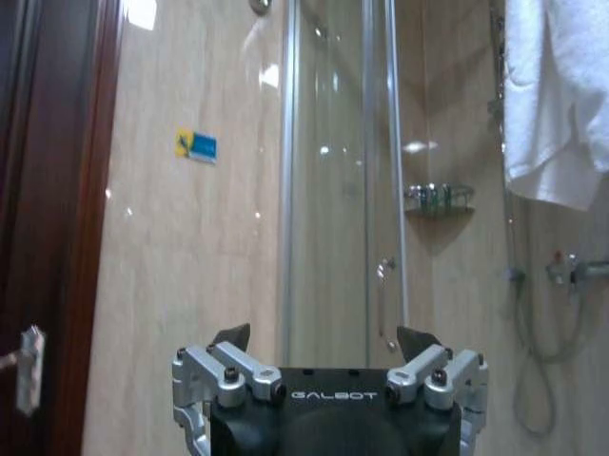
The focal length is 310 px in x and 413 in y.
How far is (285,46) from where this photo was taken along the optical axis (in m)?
1.12

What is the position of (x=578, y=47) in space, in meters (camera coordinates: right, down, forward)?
(0.449, -0.229, 0.512)

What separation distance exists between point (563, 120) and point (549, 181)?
9.4 centimetres

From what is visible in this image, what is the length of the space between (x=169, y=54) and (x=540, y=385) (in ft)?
4.92

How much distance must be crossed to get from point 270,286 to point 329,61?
1.975ft

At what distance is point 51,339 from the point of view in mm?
768

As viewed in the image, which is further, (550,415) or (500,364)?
(500,364)

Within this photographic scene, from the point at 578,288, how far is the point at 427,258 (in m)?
0.57

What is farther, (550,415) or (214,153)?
(550,415)

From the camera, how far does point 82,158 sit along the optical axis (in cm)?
76.7

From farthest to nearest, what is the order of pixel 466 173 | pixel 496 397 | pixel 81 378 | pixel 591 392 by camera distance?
pixel 466 173 → pixel 496 397 → pixel 591 392 → pixel 81 378

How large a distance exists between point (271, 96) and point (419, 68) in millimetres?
925

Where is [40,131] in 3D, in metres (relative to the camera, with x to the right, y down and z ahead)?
(-0.704, -0.193, 0.801)

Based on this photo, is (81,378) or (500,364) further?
(500,364)

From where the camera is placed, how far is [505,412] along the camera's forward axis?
1169 millimetres

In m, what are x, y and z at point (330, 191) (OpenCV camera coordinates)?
(0.065, -0.087, 0.927)

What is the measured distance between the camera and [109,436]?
2.415 ft

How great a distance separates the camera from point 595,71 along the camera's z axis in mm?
482

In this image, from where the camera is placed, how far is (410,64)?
1581mm

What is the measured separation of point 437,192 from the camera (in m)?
1.41

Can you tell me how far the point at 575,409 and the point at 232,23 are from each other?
150.0 cm

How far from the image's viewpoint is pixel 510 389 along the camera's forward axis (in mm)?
1165

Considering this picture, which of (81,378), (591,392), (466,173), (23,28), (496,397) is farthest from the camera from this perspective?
(466,173)
